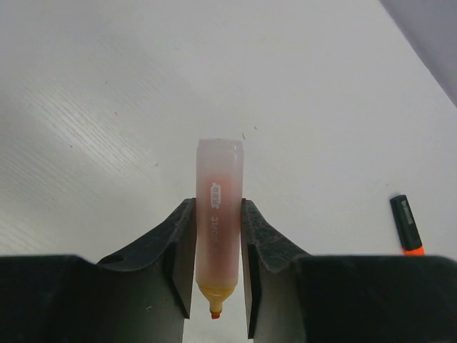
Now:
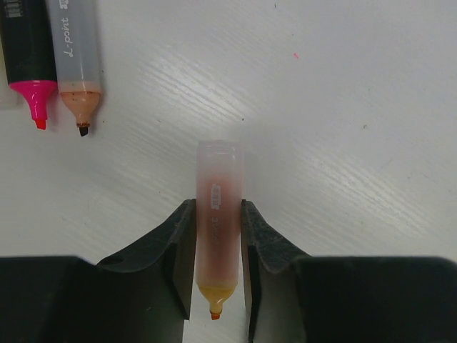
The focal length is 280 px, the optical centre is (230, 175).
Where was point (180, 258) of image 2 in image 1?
on the gripper
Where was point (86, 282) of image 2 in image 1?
on the gripper
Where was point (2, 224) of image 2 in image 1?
out of view
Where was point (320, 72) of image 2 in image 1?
[131, 126]
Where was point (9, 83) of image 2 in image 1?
out of view
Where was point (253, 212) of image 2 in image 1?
on the gripper
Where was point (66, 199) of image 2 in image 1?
out of view
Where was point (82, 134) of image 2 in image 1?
out of view
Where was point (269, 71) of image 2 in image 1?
[96, 119]
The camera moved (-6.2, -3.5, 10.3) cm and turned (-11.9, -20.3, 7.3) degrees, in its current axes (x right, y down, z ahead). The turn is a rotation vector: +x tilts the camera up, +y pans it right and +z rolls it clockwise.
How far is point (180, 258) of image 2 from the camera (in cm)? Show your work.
In image 1: it moves with the camera, so can't triangulate
Depth by eye ≈ 9.3 cm
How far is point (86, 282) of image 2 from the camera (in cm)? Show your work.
In image 1: it moves with the camera, so can't triangulate
Depth by eye ≈ 4.1 cm
